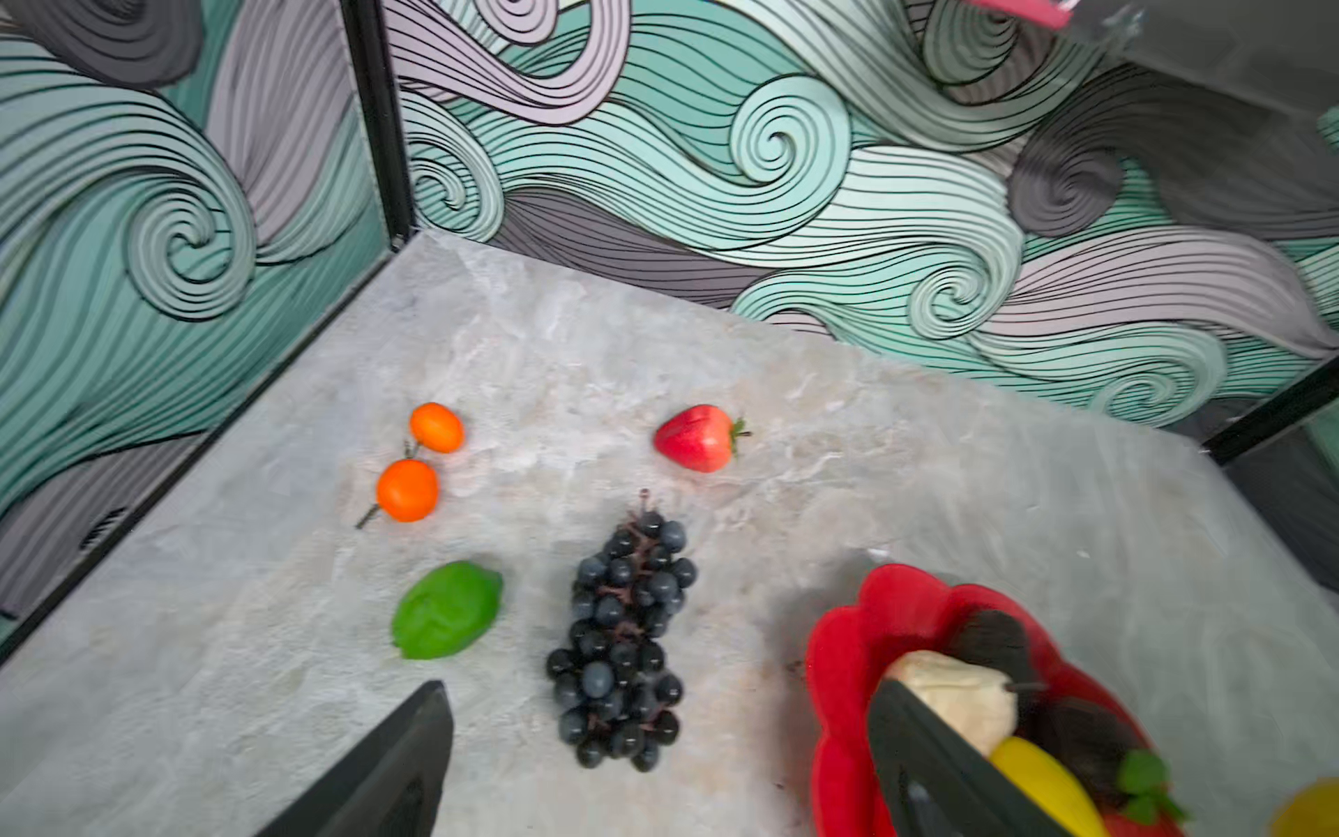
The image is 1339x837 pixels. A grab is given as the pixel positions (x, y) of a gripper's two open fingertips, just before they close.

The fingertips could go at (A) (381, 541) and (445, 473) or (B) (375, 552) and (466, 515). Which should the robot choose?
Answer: A

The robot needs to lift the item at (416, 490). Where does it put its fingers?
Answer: [[367, 520], [455, 488]]

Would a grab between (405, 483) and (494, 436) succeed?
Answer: No

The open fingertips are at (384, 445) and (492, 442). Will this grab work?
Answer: Yes

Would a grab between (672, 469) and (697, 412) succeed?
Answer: Yes

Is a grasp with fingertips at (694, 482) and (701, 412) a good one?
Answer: Yes

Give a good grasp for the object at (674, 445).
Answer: [[664, 412], [738, 469]]

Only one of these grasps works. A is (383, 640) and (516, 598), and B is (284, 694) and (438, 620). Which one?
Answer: A

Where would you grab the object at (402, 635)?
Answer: [[378, 656], [520, 585]]

